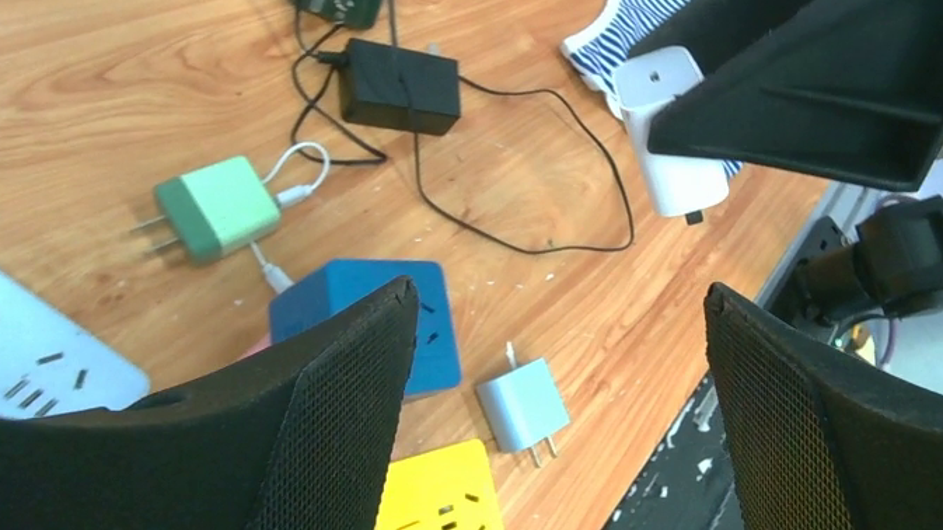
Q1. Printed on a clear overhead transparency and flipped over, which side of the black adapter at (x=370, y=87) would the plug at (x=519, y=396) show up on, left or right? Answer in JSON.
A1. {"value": "left"}

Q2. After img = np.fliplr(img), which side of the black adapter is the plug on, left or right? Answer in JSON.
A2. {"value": "left"}

